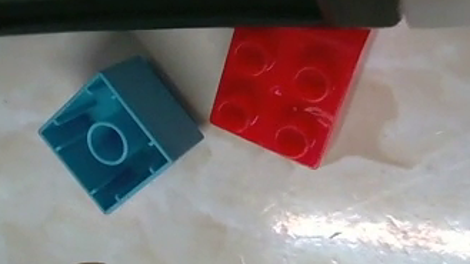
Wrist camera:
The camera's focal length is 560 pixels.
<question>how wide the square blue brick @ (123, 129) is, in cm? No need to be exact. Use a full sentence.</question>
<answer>Side to side, the width of the square blue brick @ (123, 129) is about 4cm.</answer>
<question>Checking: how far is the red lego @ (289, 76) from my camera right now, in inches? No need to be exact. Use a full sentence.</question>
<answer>The distance between the lens and the red lego @ (289, 76) is 5in.</answer>
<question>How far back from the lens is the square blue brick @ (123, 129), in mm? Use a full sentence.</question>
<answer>The camera sees the square blue brick @ (123, 129) at a depth of 156mm.</answer>
